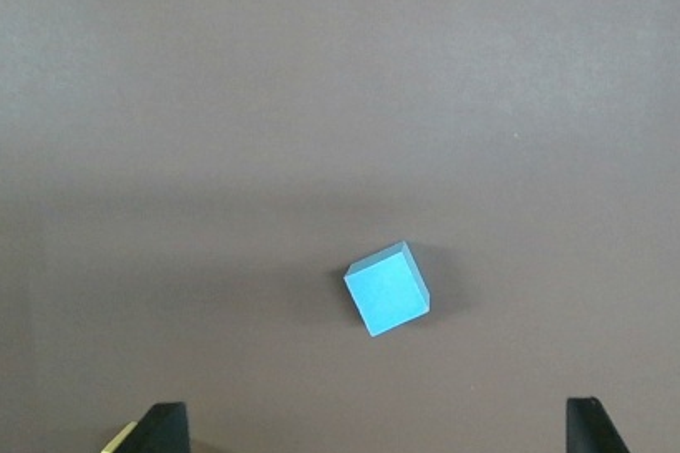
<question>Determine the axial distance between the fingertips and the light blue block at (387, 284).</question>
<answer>Approximately 413 millimetres.</answer>
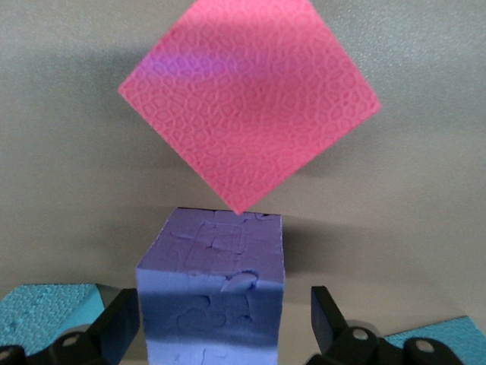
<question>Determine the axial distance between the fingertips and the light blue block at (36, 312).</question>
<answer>Approximately 16 millimetres.</answer>
